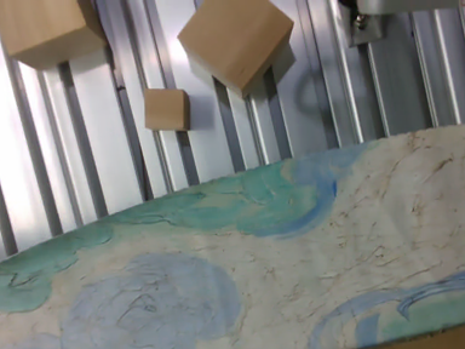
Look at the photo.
How far away from the viewer does the tiny light-tan block at [166, 101] sit (cm)? Answer in JSON. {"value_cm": 41.7}
Hey, how wide's the tiny light-tan block at [166, 101] (cm)? Answer in JSON. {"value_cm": 3.3}
